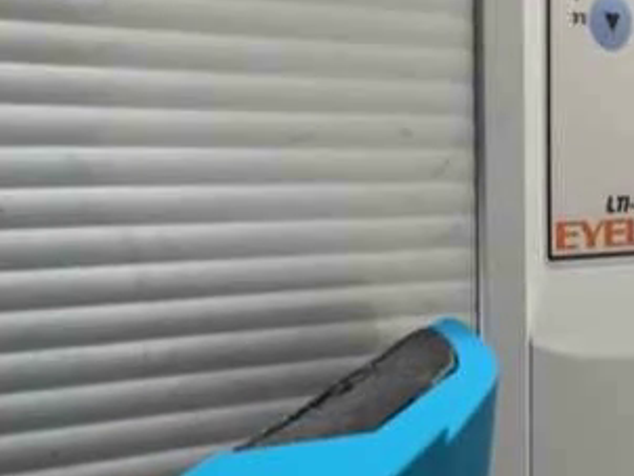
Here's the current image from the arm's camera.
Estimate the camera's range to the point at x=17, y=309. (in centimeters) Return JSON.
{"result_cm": 15.2}

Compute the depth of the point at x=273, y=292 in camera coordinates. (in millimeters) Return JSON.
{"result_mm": 170}

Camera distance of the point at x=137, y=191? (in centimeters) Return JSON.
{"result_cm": 15.9}

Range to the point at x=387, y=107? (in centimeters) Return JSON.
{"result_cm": 17.7}

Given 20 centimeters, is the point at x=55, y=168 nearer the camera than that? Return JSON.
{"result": true}

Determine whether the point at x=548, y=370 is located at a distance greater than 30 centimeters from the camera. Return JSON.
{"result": false}

